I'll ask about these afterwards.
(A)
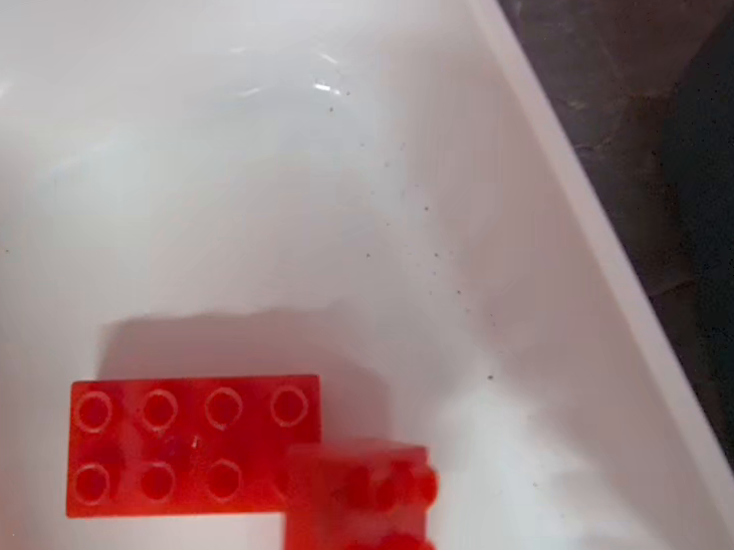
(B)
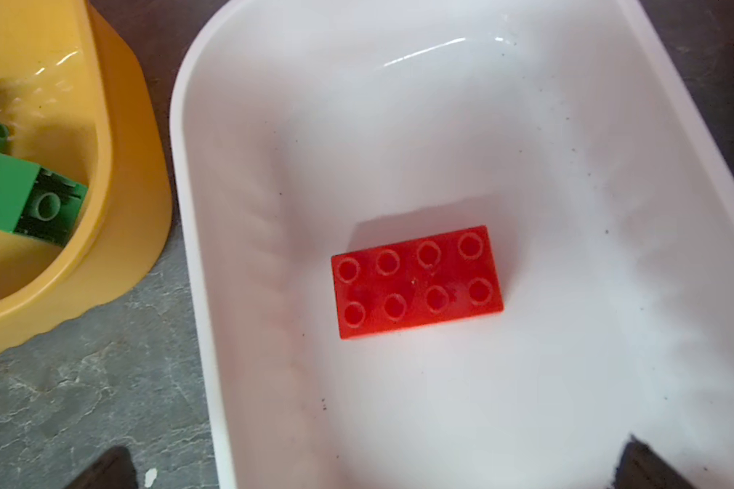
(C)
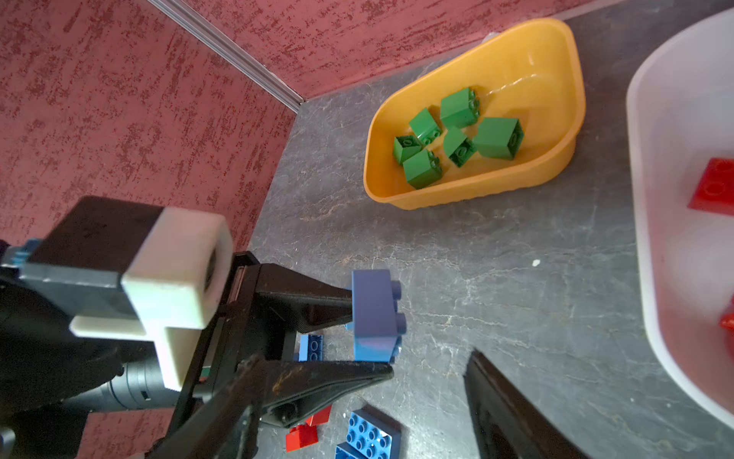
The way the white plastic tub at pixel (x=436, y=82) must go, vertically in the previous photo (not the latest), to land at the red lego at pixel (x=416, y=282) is down.
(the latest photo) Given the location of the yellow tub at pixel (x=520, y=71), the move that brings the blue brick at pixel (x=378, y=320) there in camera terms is 182 millimetres right, 214 millimetres up and 185 millimetres forward.
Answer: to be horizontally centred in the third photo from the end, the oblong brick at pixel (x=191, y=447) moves right.
